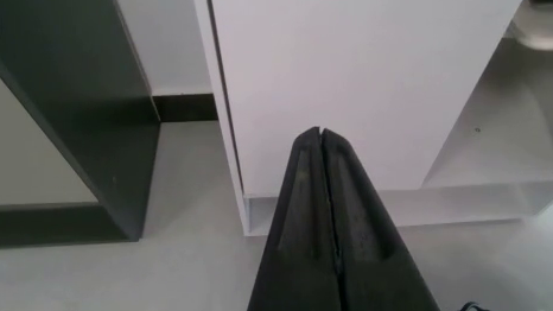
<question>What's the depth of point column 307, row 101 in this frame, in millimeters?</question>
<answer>Approx. 372 mm</answer>
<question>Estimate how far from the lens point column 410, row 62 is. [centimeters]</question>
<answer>Approx. 33.5 cm</answer>
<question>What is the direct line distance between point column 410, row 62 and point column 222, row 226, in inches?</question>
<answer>Approx. 16.7 in</answer>
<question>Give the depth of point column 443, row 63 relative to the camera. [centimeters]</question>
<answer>Approx. 33.6 cm</answer>
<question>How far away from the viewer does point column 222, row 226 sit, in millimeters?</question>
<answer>Approx. 647 mm</answer>
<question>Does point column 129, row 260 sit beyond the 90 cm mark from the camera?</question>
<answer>No</answer>
